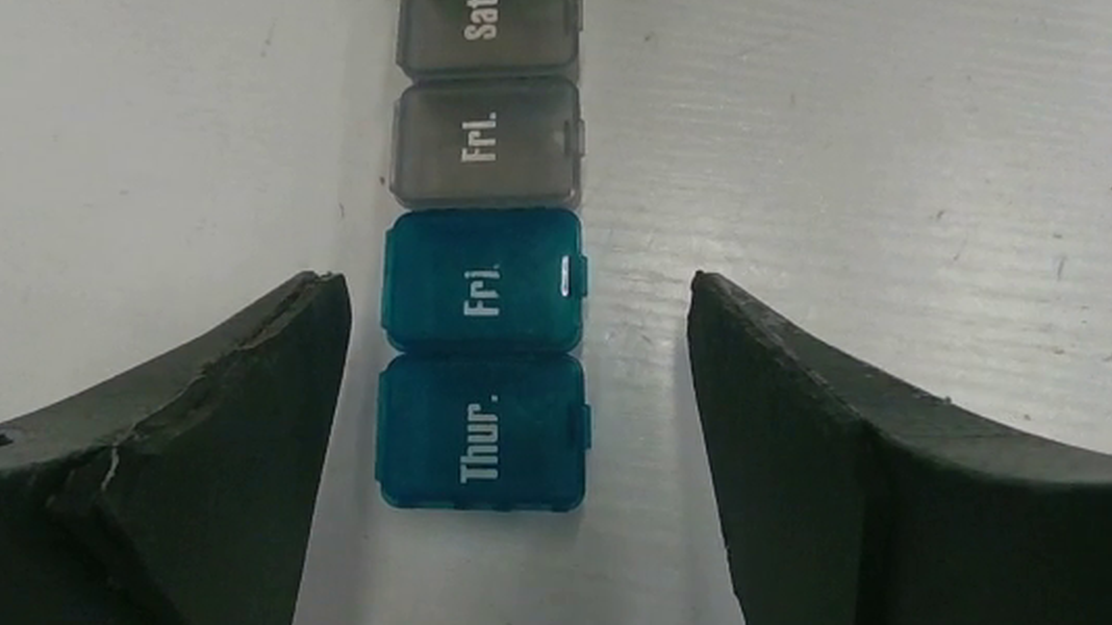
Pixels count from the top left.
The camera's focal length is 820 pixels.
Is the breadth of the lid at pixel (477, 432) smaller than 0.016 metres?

no

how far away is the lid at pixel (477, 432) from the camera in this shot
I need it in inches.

6.0 inches

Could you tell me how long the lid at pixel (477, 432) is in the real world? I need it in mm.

40 millimetres

